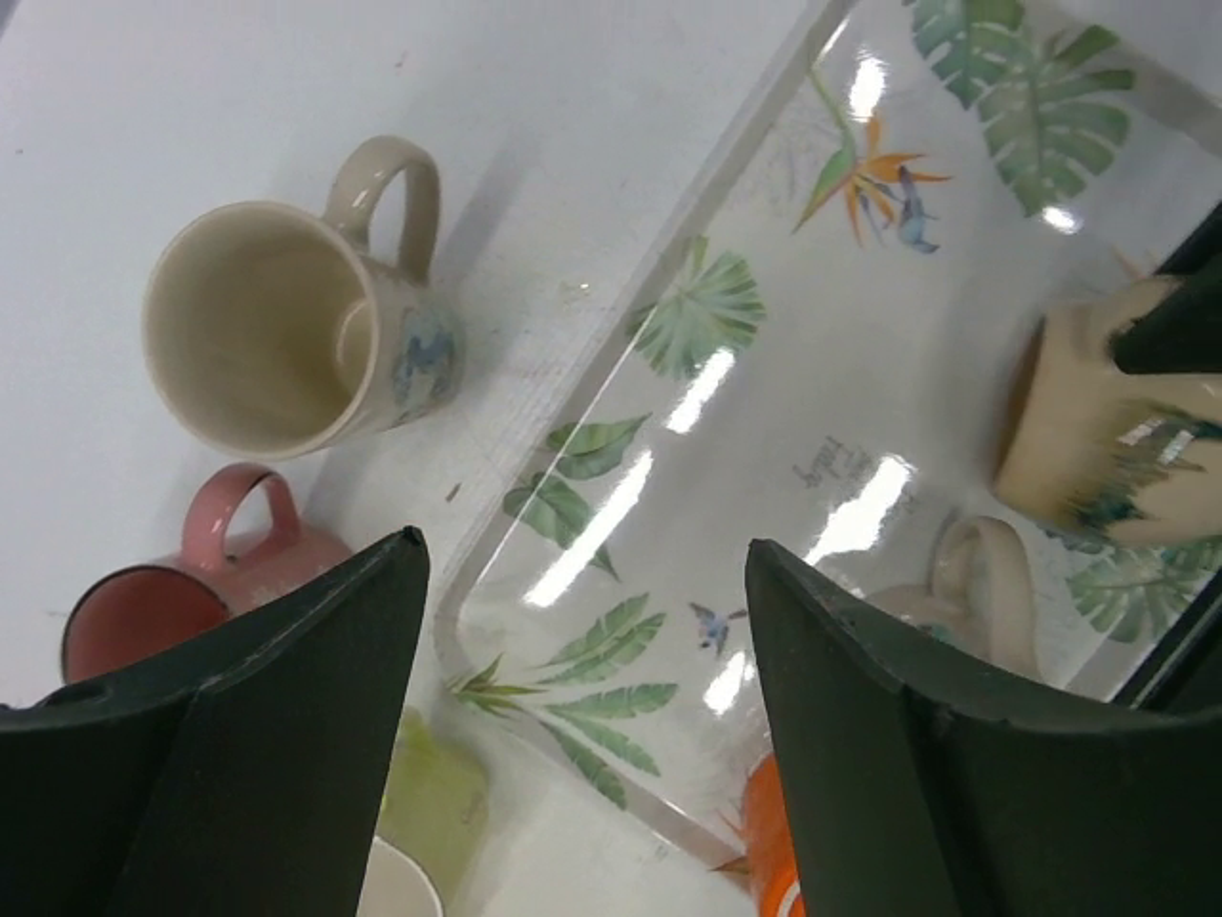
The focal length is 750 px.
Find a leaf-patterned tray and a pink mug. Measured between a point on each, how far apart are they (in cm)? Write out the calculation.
Leaf-patterned tray: pixel (936, 172), depth: about 36.6 cm
Pink mug: pixel (149, 606), depth: about 33.8 cm
Offset in the image plane: about 42.4 cm
Depth offset = 36.6 - 33.8 = 2.8 cm
Straight-line distance = sqrt(offset in the image plane^2 + depth offset^2) = sqrt(42.4^2 + 2.8^2) = 42.5 cm
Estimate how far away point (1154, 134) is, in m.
0.355
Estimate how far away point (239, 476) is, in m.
0.323
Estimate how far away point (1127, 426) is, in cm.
27.2
